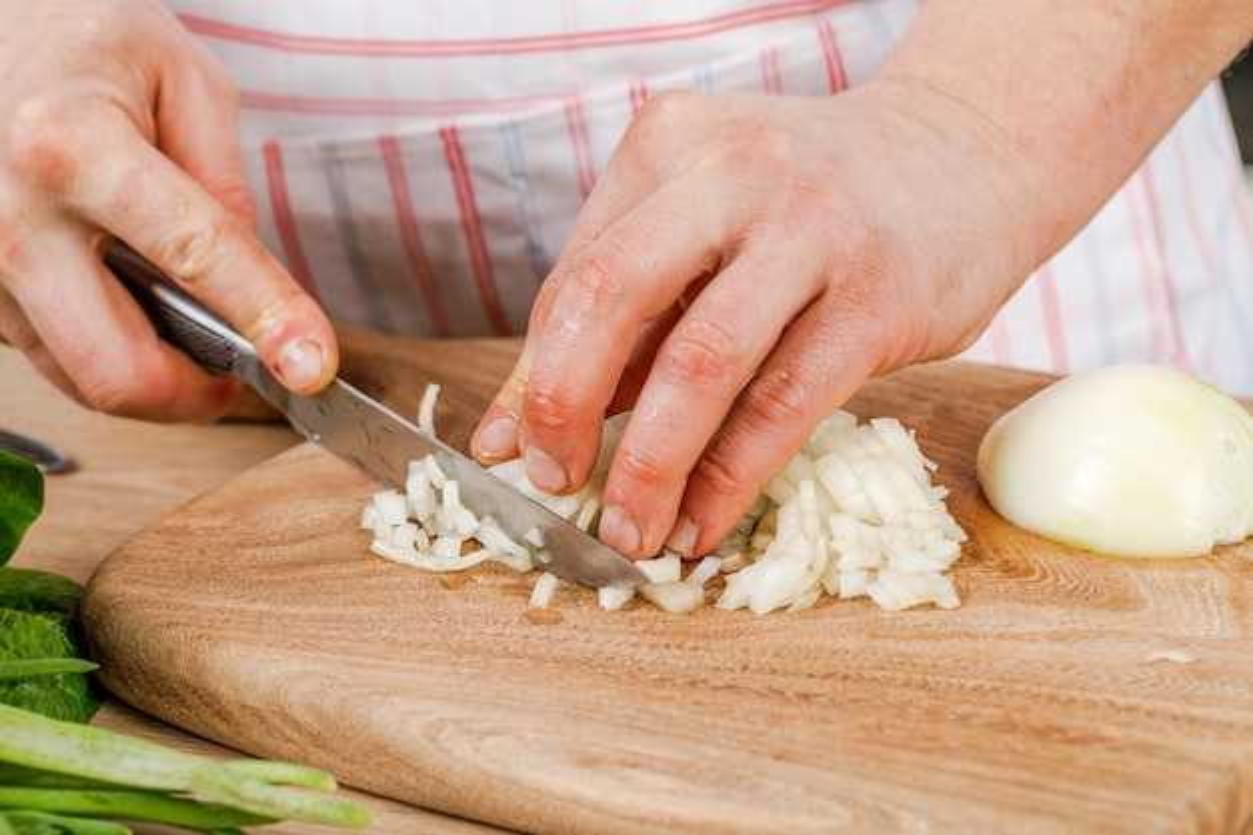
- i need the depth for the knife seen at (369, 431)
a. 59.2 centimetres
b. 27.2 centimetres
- a
